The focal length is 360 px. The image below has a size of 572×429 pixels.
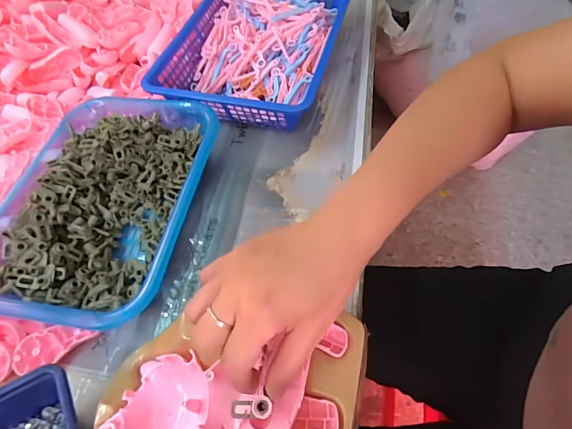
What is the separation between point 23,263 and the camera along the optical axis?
325mm

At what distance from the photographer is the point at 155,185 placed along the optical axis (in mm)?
404

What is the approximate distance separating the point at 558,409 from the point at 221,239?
1.052 ft

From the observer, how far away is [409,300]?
0.466 m

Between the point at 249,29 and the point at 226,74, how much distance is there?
0.242 feet

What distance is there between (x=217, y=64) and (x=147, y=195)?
0.227m

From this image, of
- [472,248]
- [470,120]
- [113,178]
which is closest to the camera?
[470,120]

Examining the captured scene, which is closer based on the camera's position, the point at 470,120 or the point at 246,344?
the point at 246,344

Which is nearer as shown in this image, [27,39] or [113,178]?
[113,178]

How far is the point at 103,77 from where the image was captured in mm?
479

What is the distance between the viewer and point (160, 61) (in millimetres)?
448

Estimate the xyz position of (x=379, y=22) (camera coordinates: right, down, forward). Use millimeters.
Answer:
(253, -516, 952)

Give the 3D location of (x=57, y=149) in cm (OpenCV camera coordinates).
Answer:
(-26.3, -7.5, 41.8)

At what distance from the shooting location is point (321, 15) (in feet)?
1.687

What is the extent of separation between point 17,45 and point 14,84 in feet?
0.168

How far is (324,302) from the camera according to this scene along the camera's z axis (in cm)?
22.8

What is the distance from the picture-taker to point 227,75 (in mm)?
504

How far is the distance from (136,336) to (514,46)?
41.2 centimetres

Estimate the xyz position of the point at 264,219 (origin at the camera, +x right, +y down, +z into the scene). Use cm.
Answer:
(-2.2, 0.5, 38.8)

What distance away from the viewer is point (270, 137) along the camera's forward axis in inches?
17.98

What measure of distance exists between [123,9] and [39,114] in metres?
0.236

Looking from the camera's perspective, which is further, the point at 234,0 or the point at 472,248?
the point at 472,248

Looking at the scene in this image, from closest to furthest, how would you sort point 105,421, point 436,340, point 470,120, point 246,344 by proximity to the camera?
1. point 246,344
2. point 105,421
3. point 470,120
4. point 436,340
